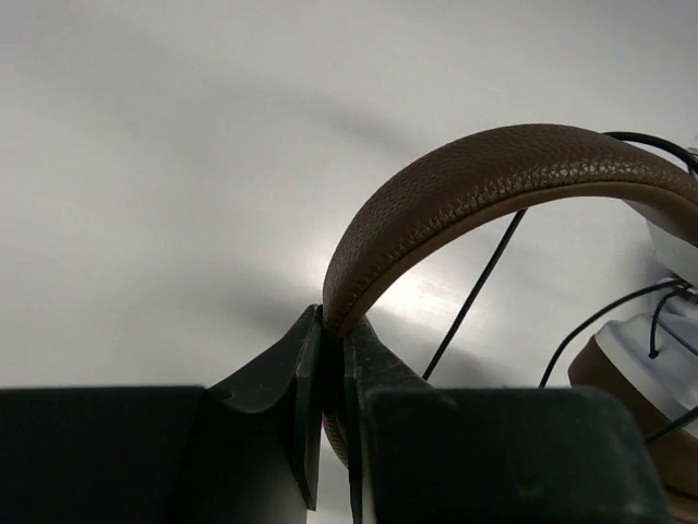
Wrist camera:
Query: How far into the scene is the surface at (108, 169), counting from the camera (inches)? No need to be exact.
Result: Approximately 9 in.
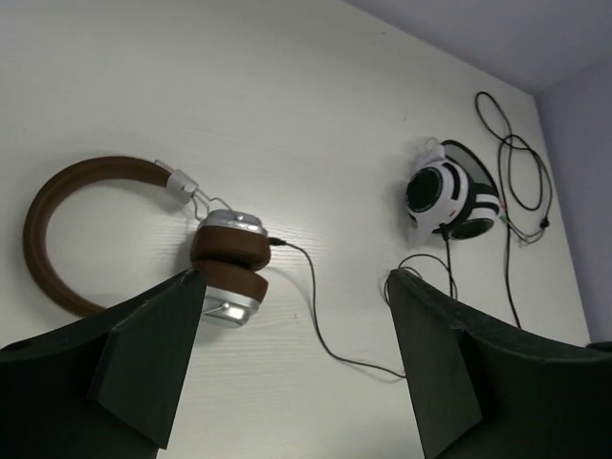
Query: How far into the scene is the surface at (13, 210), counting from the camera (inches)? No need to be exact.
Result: Approximately 12 in.
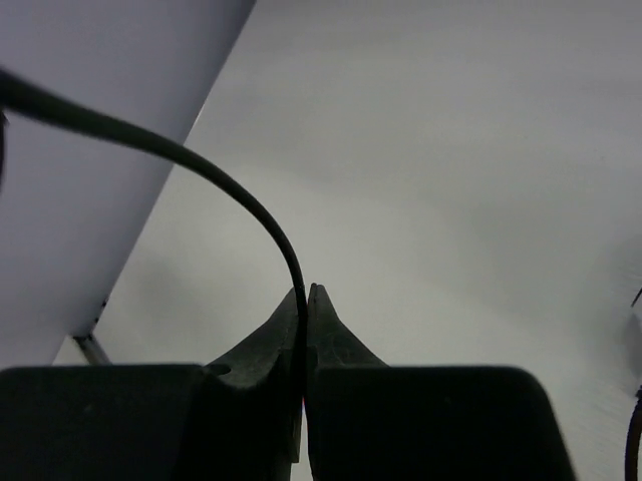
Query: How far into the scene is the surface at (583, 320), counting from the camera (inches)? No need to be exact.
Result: Approximately 10 in.
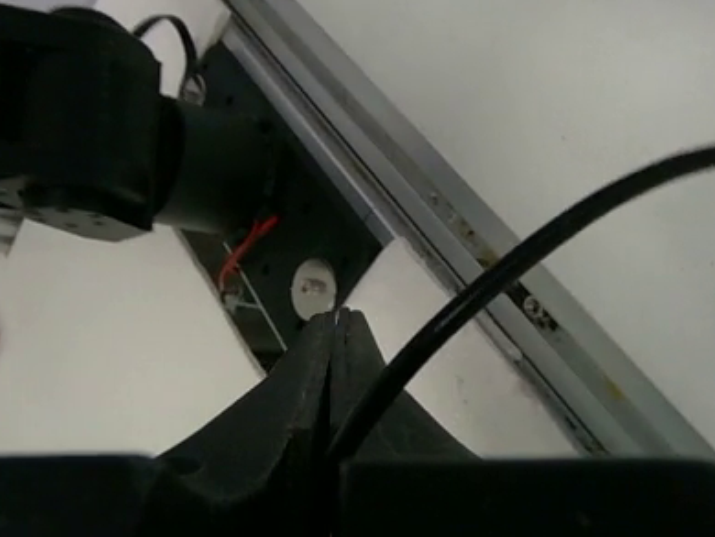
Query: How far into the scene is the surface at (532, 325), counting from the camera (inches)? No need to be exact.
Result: Approximately 10 in.
